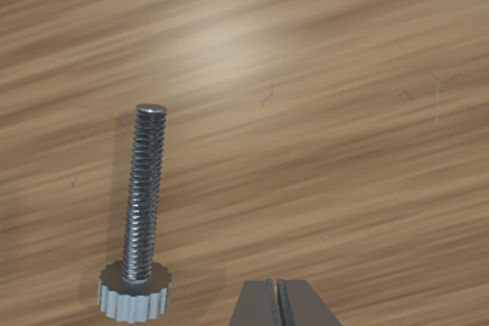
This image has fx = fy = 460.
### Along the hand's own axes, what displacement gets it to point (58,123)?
left: 56 millimetres, up: 32 millimetres, forward: 28 millimetres

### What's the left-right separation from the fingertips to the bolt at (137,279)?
left: 34 millimetres

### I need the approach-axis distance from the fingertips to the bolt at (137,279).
14 millimetres

